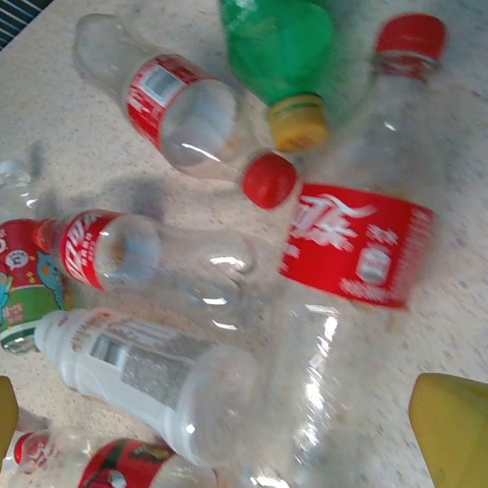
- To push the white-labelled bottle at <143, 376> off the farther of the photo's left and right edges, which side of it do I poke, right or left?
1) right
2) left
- 2
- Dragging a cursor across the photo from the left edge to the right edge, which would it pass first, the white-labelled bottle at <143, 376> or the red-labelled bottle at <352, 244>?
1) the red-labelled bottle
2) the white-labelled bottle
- 2
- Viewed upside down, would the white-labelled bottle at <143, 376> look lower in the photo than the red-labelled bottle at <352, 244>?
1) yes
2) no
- 2
